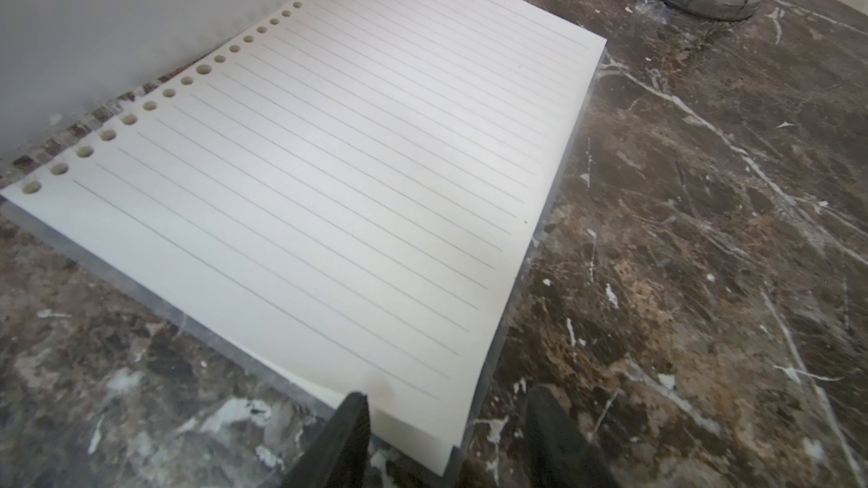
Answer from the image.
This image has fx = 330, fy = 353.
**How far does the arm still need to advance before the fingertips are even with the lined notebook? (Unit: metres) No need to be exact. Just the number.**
0.07

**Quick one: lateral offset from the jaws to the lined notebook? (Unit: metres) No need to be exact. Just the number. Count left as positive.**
0.06

